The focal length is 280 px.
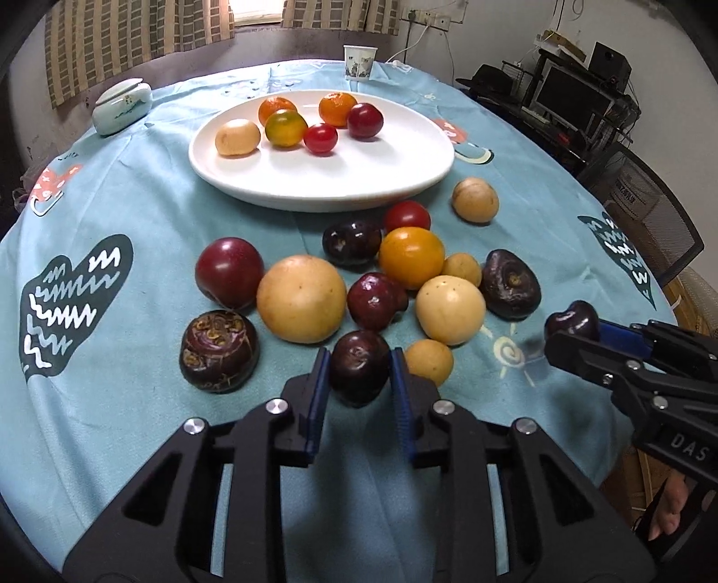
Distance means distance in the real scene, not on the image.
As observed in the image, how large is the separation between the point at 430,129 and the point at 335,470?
314 mm

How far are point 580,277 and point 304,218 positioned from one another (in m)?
0.24

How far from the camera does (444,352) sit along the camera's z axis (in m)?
0.13

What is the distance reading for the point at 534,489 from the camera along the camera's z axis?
0.04 metres

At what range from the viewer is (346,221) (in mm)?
163

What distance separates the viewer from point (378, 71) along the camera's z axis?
0.53m

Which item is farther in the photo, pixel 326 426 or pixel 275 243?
pixel 275 243

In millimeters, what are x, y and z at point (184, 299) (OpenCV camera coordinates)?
(-105, 9, 142)

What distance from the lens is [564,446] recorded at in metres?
0.10

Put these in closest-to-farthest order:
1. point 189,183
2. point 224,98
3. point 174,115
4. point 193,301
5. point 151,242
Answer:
point 193,301 < point 151,242 < point 189,183 < point 174,115 < point 224,98

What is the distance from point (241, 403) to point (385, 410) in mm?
69

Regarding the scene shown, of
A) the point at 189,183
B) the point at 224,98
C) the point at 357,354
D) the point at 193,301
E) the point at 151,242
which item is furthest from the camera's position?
the point at 224,98

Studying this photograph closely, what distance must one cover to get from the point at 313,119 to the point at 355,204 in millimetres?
197

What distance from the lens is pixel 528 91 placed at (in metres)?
1.04

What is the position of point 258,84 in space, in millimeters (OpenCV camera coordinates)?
(-200, -402, 418)

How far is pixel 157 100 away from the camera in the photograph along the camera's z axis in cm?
37.9

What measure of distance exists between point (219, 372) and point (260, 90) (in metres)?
0.51

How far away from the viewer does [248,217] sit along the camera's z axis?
0.19 m

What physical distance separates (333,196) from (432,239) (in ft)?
0.21

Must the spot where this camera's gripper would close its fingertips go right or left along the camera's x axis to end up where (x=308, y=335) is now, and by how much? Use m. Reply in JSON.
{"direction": "left", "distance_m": 0.023}

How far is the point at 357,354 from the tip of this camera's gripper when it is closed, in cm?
2.8

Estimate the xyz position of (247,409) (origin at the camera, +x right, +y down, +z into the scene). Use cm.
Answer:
(-5.2, 5.9, 11.4)

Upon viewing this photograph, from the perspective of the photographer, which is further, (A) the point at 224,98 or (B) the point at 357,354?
(A) the point at 224,98

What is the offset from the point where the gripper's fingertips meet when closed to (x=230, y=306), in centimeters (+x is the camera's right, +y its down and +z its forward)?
(-6.5, -2.3, 0.0)

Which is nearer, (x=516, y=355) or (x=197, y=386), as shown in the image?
(x=197, y=386)

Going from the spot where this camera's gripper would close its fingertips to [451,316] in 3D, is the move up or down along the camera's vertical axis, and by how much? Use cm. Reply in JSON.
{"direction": "up", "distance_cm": 1.9}

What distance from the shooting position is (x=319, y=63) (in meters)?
0.54
